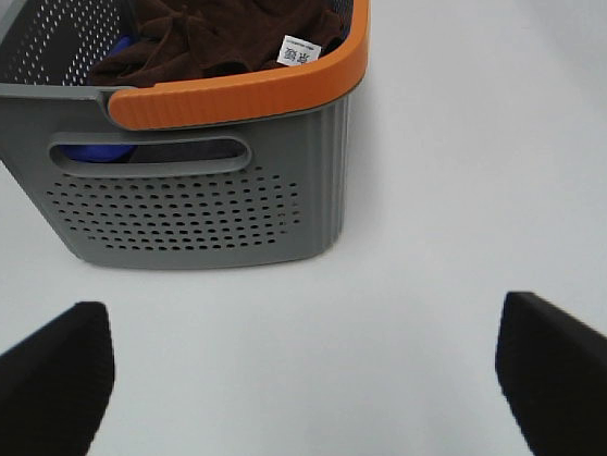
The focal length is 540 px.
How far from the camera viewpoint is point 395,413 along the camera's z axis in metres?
0.36

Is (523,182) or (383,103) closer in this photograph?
(523,182)

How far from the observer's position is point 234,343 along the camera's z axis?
400 mm

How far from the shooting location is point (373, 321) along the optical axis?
40.3cm

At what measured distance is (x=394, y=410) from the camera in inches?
14.30

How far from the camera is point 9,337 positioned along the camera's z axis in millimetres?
413

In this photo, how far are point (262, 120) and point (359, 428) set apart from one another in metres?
0.21

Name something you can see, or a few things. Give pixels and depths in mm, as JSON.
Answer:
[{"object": "white table", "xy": [467, 173], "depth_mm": 489}, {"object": "brown towel", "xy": [222, 10], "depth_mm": 565}, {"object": "grey basket", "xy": [196, 212], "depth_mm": 371}]

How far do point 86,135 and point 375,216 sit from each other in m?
0.25

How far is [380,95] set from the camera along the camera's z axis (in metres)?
0.56

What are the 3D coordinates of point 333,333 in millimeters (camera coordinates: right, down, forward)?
(22, 77, 400)

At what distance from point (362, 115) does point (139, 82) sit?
0.22 m

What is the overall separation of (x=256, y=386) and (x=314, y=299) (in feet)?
0.26

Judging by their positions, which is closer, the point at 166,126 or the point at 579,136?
the point at 166,126

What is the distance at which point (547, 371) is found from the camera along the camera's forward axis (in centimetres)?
10.2

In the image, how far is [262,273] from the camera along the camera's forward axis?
0.43m

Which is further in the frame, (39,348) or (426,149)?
(426,149)

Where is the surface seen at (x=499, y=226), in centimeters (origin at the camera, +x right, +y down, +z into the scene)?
(16.3, -0.1, 45.0)
